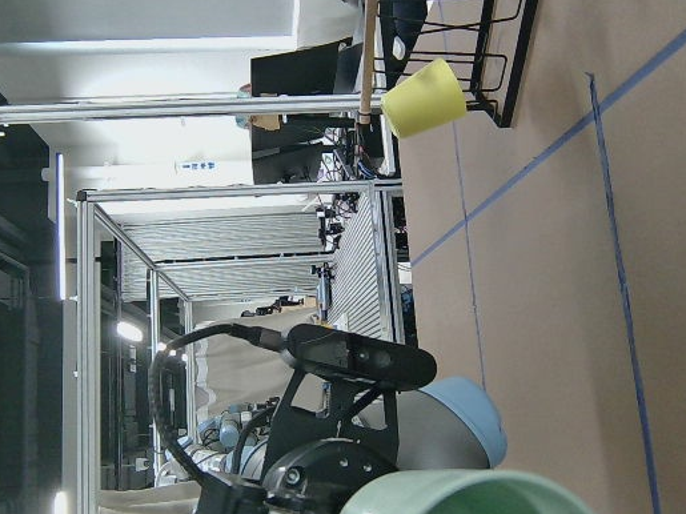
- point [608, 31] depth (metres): 0.561
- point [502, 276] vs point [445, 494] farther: point [502, 276]
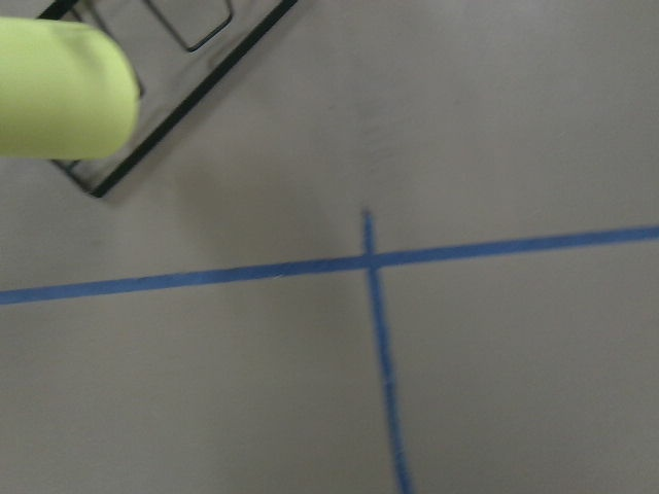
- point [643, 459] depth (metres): 0.317
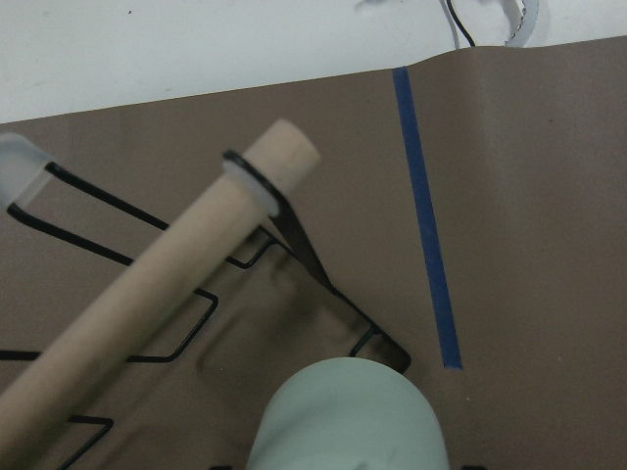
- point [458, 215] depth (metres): 0.279
